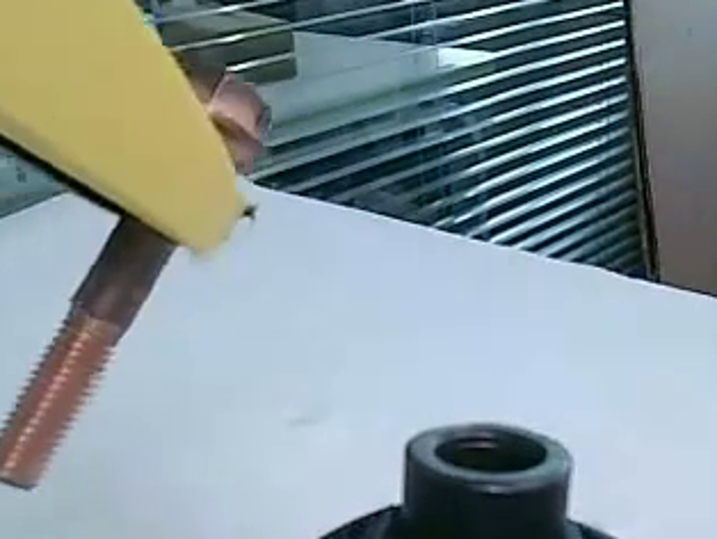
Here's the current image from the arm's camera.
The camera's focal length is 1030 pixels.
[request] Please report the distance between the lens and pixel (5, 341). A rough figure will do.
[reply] 24 in
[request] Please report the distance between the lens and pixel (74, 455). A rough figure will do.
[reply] 19 in
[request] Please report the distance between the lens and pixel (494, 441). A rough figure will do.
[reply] 5 in
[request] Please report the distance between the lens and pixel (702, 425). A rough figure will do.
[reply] 17 in
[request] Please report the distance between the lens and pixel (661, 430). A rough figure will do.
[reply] 17 in
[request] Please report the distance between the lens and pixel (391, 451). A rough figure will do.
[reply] 17 in
